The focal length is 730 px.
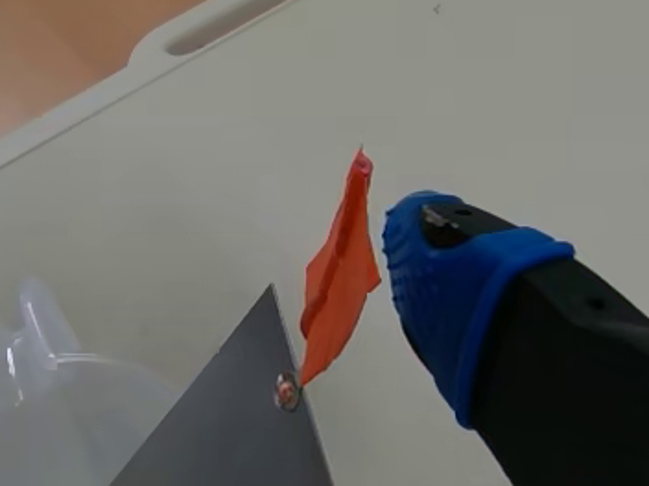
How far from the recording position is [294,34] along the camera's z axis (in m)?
0.36

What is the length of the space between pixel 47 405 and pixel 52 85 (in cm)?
51.7

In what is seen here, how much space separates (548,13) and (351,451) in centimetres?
23.3

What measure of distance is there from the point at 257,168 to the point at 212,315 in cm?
7.2

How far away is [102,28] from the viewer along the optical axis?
68.1 cm

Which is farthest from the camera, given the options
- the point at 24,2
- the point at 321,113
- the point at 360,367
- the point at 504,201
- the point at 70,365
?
the point at 24,2

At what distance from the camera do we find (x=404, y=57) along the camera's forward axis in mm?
348

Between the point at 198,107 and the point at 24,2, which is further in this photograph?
the point at 24,2

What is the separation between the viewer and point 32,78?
0.65 meters

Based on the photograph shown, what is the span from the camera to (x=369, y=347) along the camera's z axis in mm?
274

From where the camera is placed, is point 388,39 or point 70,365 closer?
point 70,365

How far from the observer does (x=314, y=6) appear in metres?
0.37

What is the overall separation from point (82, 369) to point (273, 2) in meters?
0.27

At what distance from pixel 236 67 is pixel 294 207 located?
0.09m

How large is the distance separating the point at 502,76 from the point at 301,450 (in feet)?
0.84

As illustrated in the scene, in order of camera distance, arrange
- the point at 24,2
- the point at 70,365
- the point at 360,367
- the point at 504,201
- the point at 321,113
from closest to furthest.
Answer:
1. the point at 70,365
2. the point at 360,367
3. the point at 504,201
4. the point at 321,113
5. the point at 24,2

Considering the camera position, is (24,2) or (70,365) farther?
(24,2)

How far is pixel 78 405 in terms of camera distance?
0.653 ft

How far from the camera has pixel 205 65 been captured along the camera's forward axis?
0.35 metres

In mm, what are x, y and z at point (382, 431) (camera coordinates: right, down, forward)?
(19, 65, 258)

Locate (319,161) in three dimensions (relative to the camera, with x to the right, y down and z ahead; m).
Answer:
(-0.003, -0.036, 0.318)

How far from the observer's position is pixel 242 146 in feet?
1.06

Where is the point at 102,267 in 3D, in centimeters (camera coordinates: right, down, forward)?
(-9.3, 1.0, 29.3)
